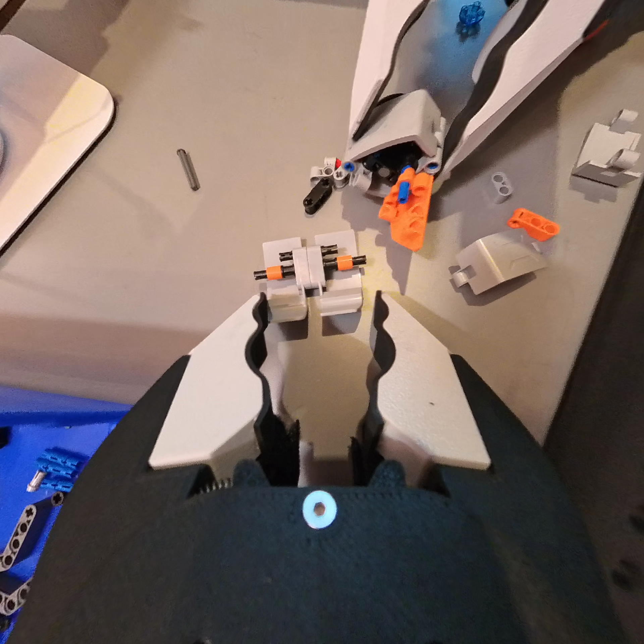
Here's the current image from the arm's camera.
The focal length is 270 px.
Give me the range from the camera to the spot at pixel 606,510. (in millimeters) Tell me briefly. Around 108 mm.
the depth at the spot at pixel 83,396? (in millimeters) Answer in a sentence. It's roughly 163 mm from the lens.
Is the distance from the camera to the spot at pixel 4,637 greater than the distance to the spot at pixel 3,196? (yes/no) no
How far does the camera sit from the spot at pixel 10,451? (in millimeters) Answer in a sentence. That's 159 mm.
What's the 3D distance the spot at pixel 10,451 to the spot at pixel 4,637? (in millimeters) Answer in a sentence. They're about 90 mm apart.
